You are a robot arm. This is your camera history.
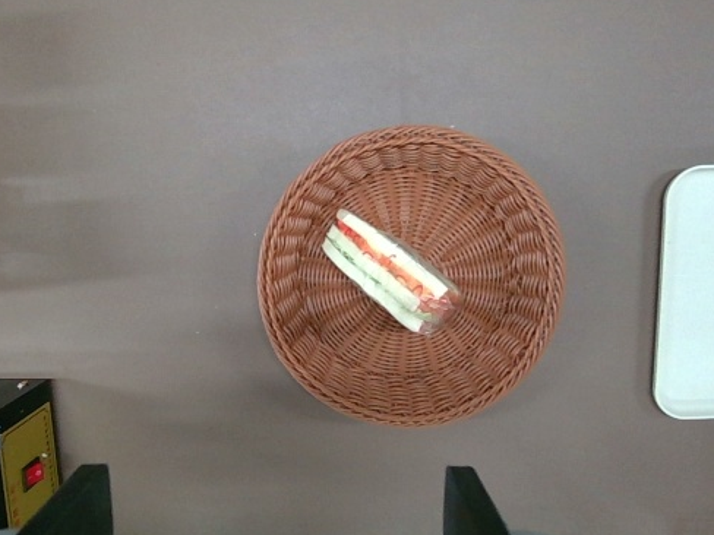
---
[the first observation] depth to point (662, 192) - 23.3 inches
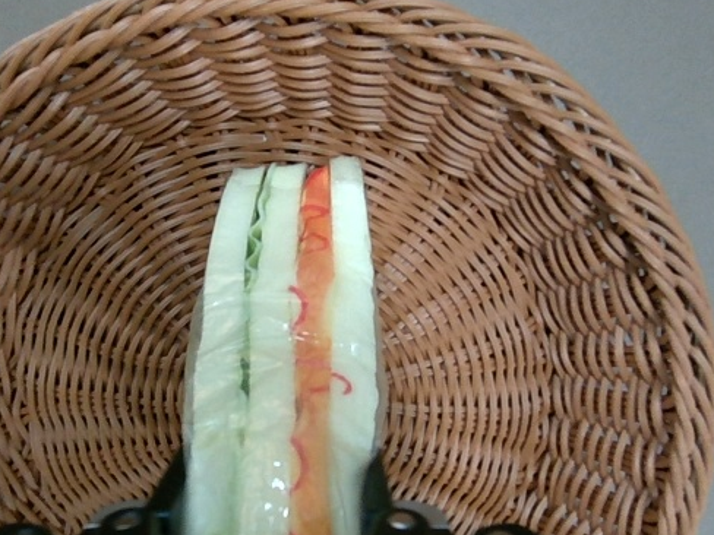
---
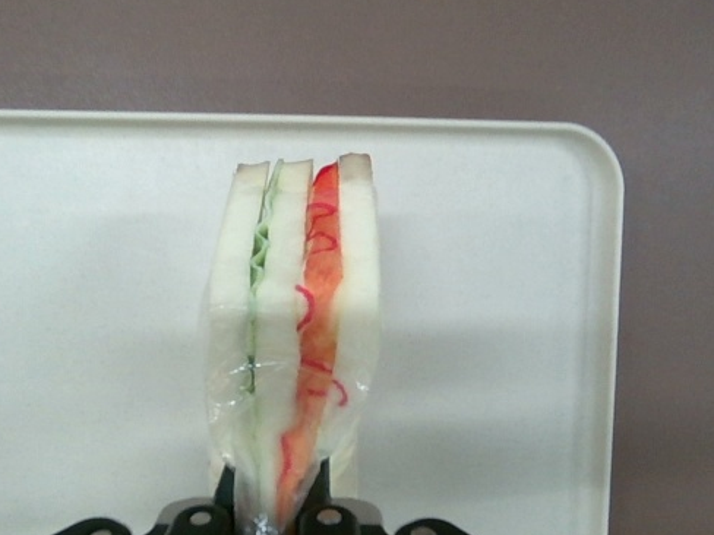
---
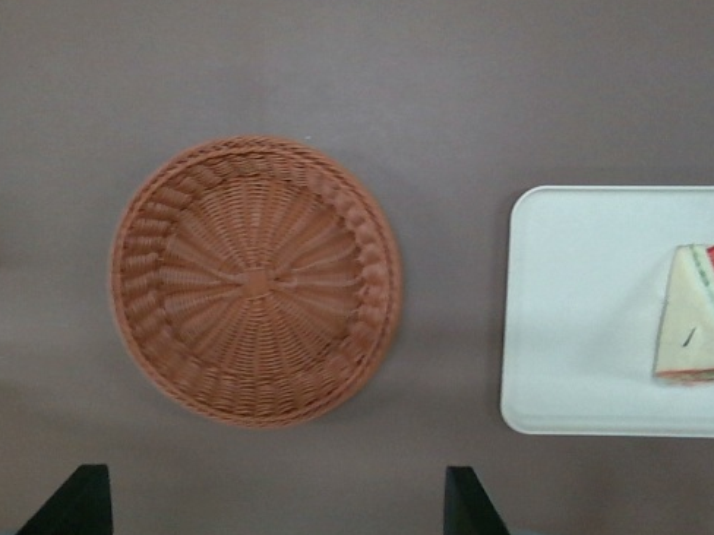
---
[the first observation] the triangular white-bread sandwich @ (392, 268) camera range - 19.6 inches
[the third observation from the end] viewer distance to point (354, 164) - 7.3 inches
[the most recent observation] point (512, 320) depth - 24.0 inches
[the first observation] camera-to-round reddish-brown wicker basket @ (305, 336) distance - 22.9 inches
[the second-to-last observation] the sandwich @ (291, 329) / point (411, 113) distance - 7.1 inches
